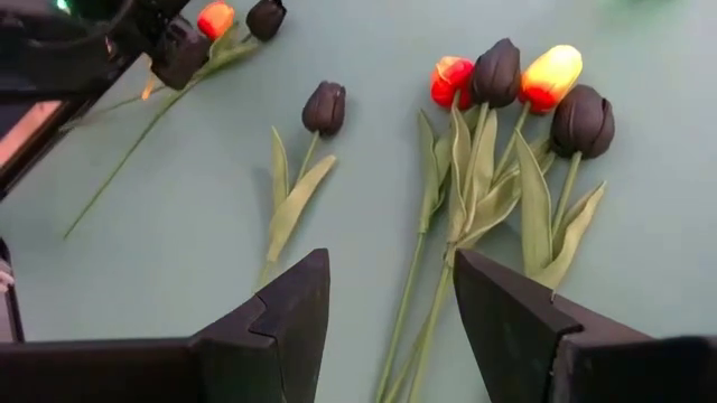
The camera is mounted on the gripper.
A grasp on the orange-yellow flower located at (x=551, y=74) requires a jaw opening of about twenty-eight millimetres.
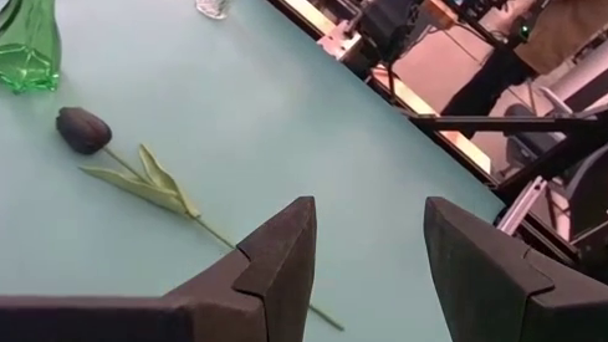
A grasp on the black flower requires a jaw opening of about thirty-two millimetres.
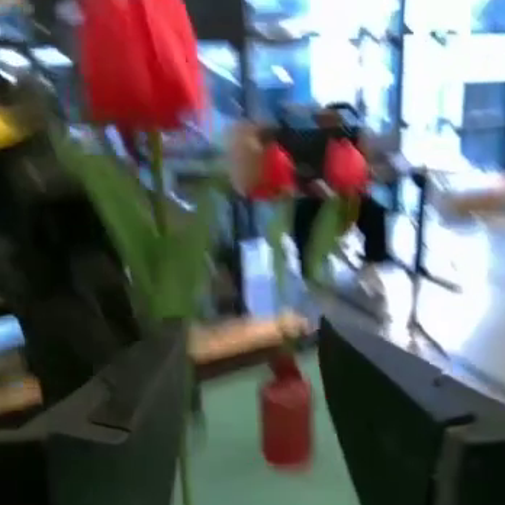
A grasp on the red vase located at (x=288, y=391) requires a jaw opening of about fifty-one millimetres.
